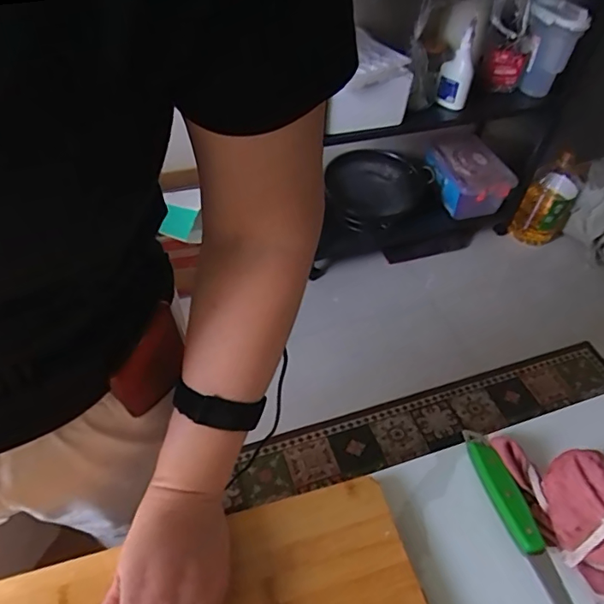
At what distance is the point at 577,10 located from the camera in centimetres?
116.4

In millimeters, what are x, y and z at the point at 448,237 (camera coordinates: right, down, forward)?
(483, -213, 1651)

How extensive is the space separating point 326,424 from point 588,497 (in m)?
0.960

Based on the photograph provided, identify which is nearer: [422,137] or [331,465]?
[331,465]

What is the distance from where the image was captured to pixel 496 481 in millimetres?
444

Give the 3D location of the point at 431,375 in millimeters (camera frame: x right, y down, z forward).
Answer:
(426, 240, 1648)

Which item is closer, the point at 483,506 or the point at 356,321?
the point at 483,506

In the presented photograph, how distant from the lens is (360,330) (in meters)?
1.759

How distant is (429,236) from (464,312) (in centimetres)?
27.7

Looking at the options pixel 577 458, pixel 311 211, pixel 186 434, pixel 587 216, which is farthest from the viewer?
pixel 587 216

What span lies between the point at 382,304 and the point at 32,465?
145.5 centimetres

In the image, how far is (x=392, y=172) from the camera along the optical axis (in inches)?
65.72

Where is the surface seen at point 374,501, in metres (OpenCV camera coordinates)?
(0.061, 0.169, 0.425)

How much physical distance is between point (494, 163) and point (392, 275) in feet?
1.556

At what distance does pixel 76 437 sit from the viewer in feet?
1.175

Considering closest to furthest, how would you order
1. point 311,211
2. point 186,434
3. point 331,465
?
point 311,211 → point 186,434 → point 331,465

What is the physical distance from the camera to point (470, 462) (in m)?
0.473

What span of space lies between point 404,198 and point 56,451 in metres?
1.481

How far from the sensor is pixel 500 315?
1670mm

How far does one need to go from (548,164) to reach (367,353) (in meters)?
0.823

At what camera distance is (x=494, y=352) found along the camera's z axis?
5.280 feet

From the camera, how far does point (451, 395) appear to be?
1.402 m

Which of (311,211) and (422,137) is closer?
(311,211)
